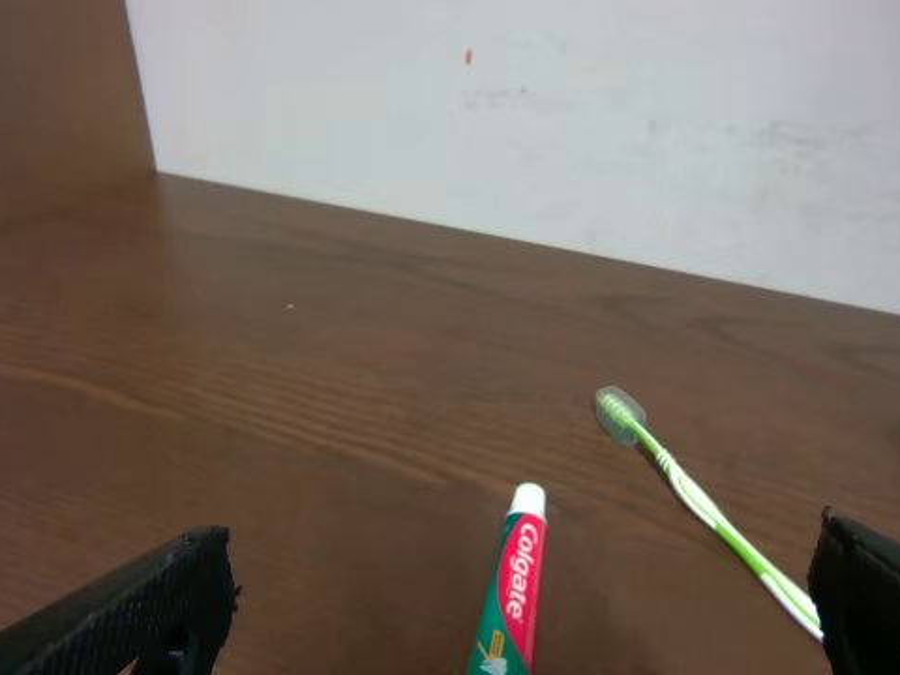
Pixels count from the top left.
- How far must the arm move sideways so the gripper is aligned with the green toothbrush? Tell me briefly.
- Roughly 66 mm right for the green toothbrush.
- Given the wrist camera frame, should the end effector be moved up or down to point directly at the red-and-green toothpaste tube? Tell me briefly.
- Down, as the camera sees it.
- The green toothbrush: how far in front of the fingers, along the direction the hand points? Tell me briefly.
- Something like 239 mm.
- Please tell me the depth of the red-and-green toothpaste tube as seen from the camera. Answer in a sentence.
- It's roughly 243 mm from the lens.
